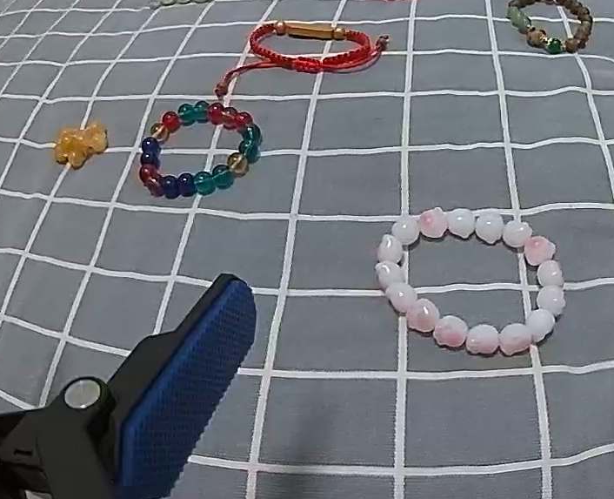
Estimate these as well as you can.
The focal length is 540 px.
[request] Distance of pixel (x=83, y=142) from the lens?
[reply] 29.2 cm.
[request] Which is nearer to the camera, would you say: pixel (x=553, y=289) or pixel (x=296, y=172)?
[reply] Pixel (x=553, y=289).
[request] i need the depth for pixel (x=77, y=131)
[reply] 29.7 cm.
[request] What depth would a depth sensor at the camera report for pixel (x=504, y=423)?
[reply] 17.3 cm.
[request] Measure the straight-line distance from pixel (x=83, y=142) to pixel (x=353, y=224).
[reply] 16.9 cm.
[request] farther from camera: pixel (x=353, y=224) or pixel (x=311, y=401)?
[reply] Pixel (x=353, y=224).
